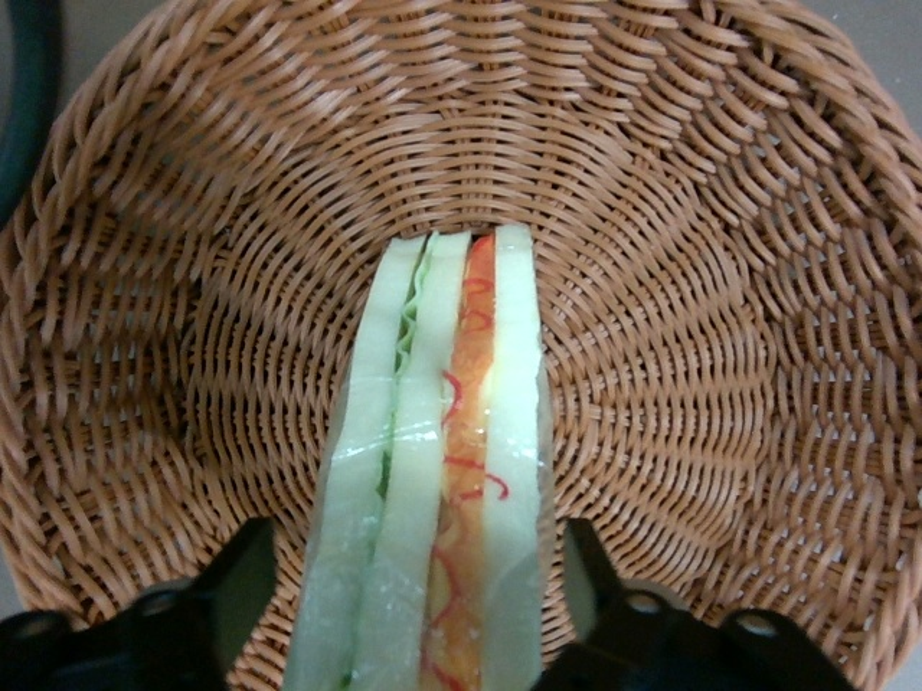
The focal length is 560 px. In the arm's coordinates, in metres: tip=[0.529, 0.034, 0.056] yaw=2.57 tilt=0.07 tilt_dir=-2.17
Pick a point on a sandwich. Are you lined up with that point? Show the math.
Sandwich: at (434, 477)
Going straight down, the gripper lands at: (423, 531)
Gap right in the picture ≈ 0.005 m
Gap up in the picture ≈ 0.028 m
Picture right, in the arm's axes = (cos(yaw), sin(yaw)) = (cos(2.57), sin(2.57)) = (-0.841, 0.541)
Picture up, in the arm's axes = (-sin(yaw), cos(yaw)) = (-0.541, -0.841)
Move = gap right × picture right + gap up × picture up = 0.005 × (-0.841, 0.541) + 0.028 × (-0.541, -0.841) = (-0.019, -0.021) m
New position = tip + move = (0.529, 0.034) + (-0.019, -0.021) = (0.510, 0.013) m
Distance to move = √((-0.019)² + (-0.021)²) = 0.028 m
Lined up (within 0.02 m)? 0.028 ≥ 0.02, so no
